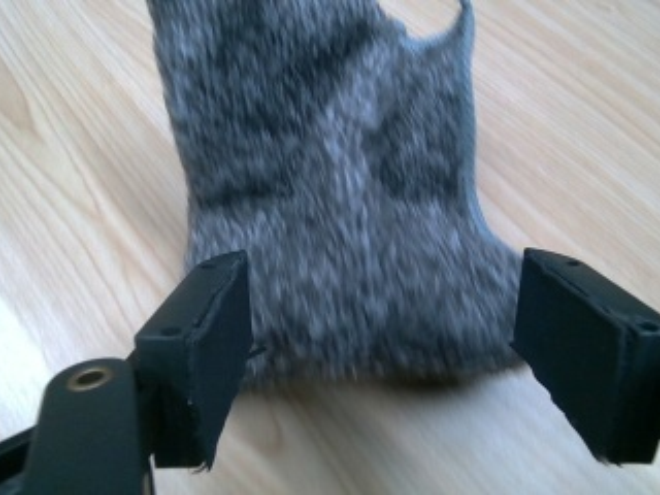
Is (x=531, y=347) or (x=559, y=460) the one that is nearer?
(x=531, y=347)

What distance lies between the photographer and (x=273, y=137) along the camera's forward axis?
0.144 meters

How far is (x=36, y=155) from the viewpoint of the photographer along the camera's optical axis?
0.175m

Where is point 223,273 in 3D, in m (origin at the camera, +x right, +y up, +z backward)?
(-0.020, -0.005, -0.087)

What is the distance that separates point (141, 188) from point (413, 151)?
0.104 metres

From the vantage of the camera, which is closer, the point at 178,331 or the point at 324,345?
the point at 178,331

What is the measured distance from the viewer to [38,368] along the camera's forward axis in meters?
0.140

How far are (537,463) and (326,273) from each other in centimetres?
9.3

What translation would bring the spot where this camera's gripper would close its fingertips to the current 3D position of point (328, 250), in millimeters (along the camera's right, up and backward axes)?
(-13, 6, -21)

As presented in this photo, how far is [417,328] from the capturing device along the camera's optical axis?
4.99 inches

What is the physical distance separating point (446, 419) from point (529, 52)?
199 millimetres

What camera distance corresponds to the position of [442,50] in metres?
0.154

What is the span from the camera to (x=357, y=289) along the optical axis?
12.8 cm

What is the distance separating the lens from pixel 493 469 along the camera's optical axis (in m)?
0.140

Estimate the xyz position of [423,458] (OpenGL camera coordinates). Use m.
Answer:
(0.030, -0.067, -0.140)

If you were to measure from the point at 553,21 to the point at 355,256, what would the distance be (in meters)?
0.220

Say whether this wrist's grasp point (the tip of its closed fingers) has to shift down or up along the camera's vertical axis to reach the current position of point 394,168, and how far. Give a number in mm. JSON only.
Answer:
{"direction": "up", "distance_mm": 32}

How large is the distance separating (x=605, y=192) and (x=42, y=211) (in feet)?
0.756

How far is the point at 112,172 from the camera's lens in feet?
0.576

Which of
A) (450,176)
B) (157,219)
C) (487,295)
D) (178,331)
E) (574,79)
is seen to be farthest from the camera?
(574,79)

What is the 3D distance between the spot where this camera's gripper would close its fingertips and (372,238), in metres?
0.022

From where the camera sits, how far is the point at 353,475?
5.34 inches

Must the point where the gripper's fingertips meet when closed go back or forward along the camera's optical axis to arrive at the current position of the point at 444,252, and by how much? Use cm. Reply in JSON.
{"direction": "forward", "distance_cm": 2.2}

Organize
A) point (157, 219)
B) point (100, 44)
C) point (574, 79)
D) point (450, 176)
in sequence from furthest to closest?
point (574, 79)
point (100, 44)
point (157, 219)
point (450, 176)

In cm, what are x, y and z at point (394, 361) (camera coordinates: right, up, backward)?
(1.9, -3.3, -13.1)

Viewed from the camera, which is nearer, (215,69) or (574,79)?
(215,69)

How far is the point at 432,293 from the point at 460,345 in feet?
0.054
